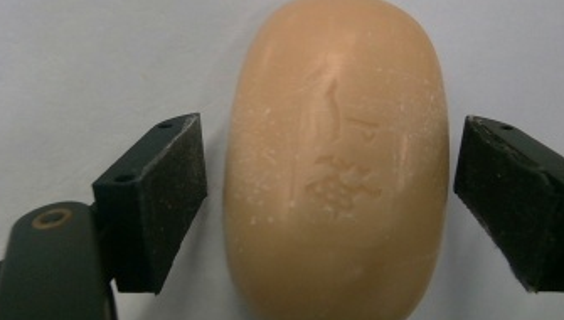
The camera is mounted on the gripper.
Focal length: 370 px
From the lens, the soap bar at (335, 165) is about 8.3 cm away.
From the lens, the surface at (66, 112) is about 11.5 cm away.
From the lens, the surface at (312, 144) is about 8.6 cm away.
